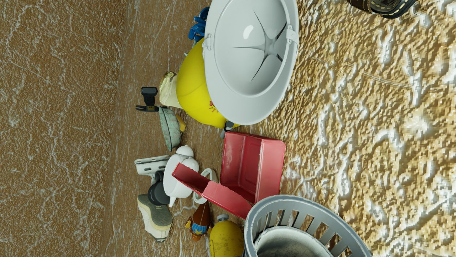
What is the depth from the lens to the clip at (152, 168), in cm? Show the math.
Edges: (134, 161), (167, 161)
Physical size across the view ≈ 11.7 cm
Size in pixels = 167 - 134 = 33 px
Focal length ≈ 330 px
Depth = focal length * physical size / size in pixels = 330 * 11.7 / 33 = 117.0 cm
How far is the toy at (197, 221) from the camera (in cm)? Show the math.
Edges: (185, 227), (209, 208)
Physical size across the view ≈ 8.0 cm
Size in pixels = sqrt((209 - 185)^2 + (227 - 208)^2) = 31 px
Depth = focal length * physical size / size in pixels = 330 * 8.0 / 31 = 85.2 cm
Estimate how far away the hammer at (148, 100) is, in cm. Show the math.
Edges: (147, 86), (147, 112)
Physical size across the view ≈ 8.7 cm
Size in pixels = 112 - 86 = 26 px
Depth = focal length * physical size / size in pixels = 330 * 8.7 / 26 = 110.4 cm
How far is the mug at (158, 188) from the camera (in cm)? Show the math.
Edges: (157, 171), (166, 204)
Physical size across the view ≈ 11.7 cm
Size in pixels = sqrt((166 - 157)^2 + (204 - 171)^2) = 34 px
Depth = focal length * physical size / size in pixels = 330 * 11.7 / 34 = 113.6 cm
